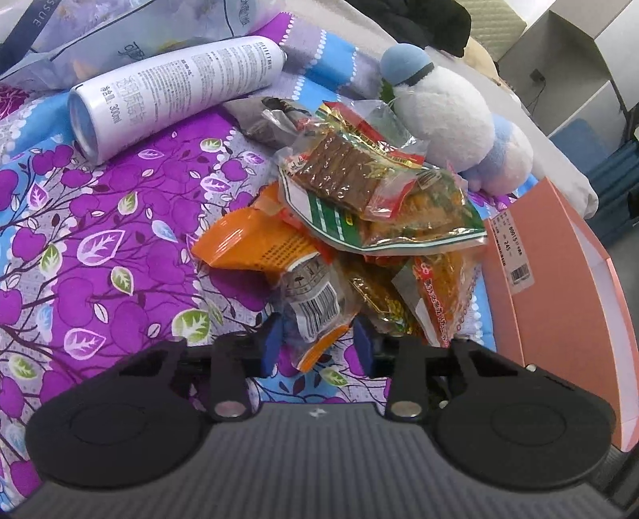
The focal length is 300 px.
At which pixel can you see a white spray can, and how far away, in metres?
[172,92], 0.165 metres

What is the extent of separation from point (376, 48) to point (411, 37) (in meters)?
0.210

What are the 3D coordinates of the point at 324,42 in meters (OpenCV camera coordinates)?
(0.006, -0.253, 0.298)

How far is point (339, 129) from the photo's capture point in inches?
7.98

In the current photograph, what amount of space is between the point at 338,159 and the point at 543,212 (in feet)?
0.699

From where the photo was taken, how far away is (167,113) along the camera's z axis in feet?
0.566

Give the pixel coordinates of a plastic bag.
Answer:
(119, 28)

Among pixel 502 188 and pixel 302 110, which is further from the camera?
pixel 502 188

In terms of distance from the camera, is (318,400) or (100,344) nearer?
(100,344)

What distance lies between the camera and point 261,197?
0.591 feet

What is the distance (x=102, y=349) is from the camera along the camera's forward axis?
10.4 centimetres

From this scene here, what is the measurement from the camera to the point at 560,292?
19.7cm

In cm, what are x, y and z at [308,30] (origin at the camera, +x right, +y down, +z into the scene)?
(-1.3, -26.8, 29.1)

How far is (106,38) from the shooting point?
12.4 cm

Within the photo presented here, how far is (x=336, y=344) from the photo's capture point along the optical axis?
0.601 ft

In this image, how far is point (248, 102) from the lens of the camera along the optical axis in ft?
0.727

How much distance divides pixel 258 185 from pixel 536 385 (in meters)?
0.200

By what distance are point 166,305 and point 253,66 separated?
21.2 cm

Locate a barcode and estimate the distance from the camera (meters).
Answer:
(315, 307), 0.155 meters

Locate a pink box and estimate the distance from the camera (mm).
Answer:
[559,288], 199 mm

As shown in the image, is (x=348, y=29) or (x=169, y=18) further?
(x=348, y=29)
